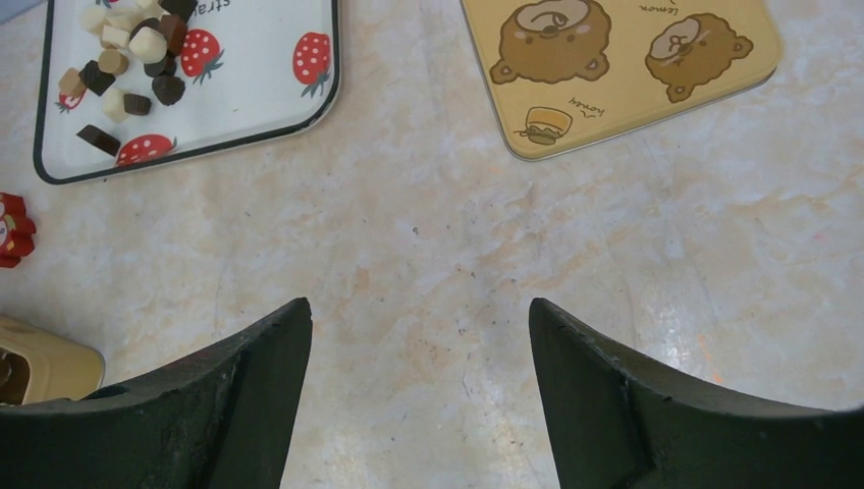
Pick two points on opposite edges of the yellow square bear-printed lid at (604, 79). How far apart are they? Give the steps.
True size ≈ 18.2 cm
Endpoints: (486, 79), (765, 79)
Apparent size = 765 - 486 = 279 px
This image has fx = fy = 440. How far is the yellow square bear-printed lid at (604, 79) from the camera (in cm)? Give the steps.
Depth = focal length × true size / apparent size = 440 × 18.2 / 279 = 28.7 cm
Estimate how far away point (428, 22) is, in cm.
36.6
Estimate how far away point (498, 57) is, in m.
0.330
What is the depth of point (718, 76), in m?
0.285
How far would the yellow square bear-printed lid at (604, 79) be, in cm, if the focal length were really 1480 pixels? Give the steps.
Depth = focal length × true size / apparent size = 1480 × 18.2 / 279 = 96.5 cm
